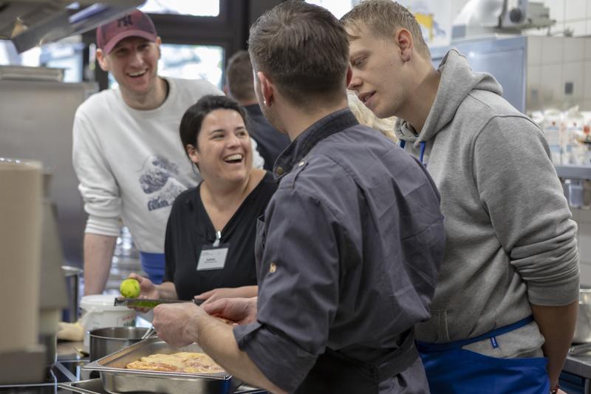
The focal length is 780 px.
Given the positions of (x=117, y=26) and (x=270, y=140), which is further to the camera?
(x=270, y=140)

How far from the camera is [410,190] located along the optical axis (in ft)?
4.63

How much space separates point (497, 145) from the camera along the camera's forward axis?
5.19 ft

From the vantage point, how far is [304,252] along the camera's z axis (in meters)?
1.21

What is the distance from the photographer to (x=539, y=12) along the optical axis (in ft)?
14.8

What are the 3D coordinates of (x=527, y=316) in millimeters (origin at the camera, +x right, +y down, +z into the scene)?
(510, 264, 1716)

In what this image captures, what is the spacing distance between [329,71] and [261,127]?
7.70ft

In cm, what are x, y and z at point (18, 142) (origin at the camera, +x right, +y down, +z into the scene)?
(-167, -33, 471)

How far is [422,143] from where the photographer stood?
179cm

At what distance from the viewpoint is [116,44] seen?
3117mm

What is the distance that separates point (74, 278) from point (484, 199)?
5.43 feet

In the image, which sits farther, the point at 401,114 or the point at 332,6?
the point at 332,6

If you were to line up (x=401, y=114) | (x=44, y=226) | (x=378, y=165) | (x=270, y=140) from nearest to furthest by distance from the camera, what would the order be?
(x=44, y=226) < (x=378, y=165) < (x=401, y=114) < (x=270, y=140)

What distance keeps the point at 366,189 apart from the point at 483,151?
0.40 m

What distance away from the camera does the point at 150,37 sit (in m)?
3.15

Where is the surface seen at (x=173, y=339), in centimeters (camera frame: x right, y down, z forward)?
(-23, 26, 145)

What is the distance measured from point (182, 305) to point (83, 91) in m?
3.62

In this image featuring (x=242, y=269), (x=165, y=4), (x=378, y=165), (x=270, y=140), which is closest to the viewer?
(x=378, y=165)

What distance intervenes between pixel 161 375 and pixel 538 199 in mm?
918

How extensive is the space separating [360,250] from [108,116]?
2168 mm

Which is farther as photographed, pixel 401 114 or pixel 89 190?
pixel 89 190

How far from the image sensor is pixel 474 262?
165 centimetres

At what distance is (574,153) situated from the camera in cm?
392
